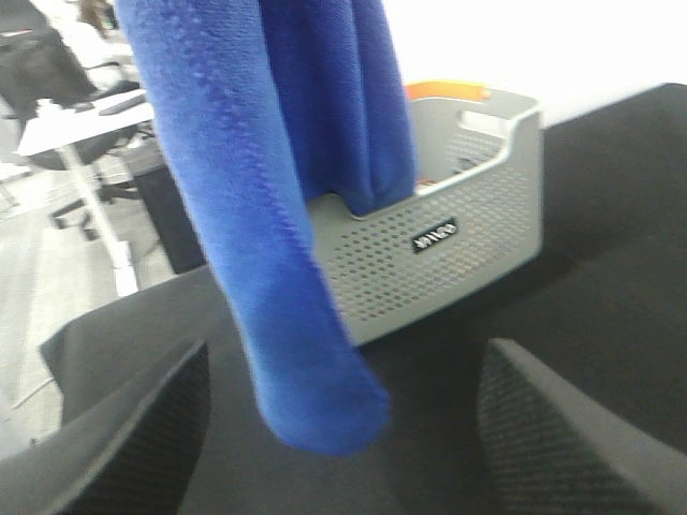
Would the gripper still be short of the small dark label seen at (435, 236) after advancing 8 inches in the direction it points? True or false? -> true
need to line the fingers up with the small dark label seen at (435, 236), which way, left or right? Answer in a sentence. -> To bring the tool in line with the small dark label seen at (435, 236), nudge it right.
